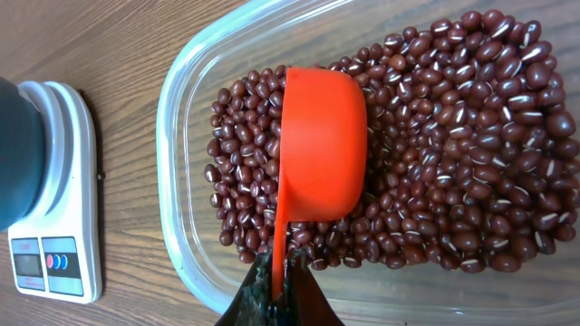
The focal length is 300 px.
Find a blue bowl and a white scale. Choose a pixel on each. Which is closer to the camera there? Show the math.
Blue bowl: at (21, 119), depth ≈ 23.8 cm
White scale: at (53, 238), depth ≈ 28.1 cm
Depths: 23.8 < 28.1
Closer to the camera: blue bowl
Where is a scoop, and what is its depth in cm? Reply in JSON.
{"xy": [323, 137], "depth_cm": 9.4}
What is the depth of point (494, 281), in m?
0.127
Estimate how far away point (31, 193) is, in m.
0.248
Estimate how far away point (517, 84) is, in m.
0.094
